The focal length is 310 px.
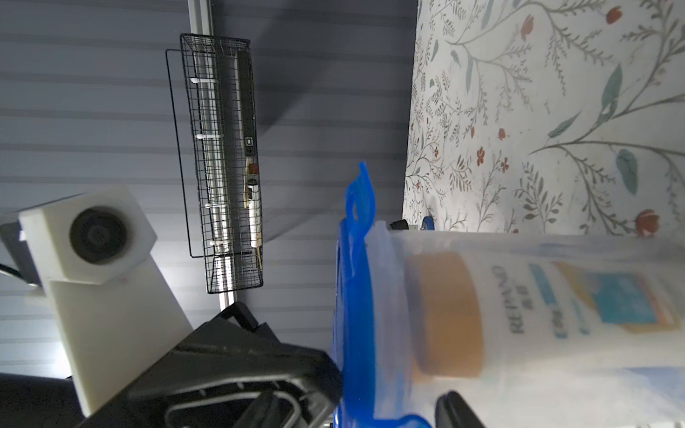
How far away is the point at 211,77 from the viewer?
1.922 feet

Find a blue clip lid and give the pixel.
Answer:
(353, 322)

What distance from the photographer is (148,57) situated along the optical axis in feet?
1.939

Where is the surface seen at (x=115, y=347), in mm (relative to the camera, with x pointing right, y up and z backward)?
(-94, -52, -134)

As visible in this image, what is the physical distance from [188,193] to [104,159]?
6.17 inches

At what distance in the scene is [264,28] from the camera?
0.589 metres

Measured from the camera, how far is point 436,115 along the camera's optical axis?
1.433 ft

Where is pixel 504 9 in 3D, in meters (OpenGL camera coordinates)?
(0.141, 0.164, -0.269)

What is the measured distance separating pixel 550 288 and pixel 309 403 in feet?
0.288

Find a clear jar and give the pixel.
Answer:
(606, 380)

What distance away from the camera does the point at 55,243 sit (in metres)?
0.115

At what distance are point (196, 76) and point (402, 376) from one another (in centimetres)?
62.1

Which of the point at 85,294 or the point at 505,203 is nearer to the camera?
the point at 85,294

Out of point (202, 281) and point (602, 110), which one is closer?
point (602, 110)

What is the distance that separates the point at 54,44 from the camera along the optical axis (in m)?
0.581

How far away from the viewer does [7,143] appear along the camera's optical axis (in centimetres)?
62.0

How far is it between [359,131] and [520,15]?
16.04 inches

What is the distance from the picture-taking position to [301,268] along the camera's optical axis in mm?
715

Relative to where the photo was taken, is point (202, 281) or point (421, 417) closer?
point (421, 417)
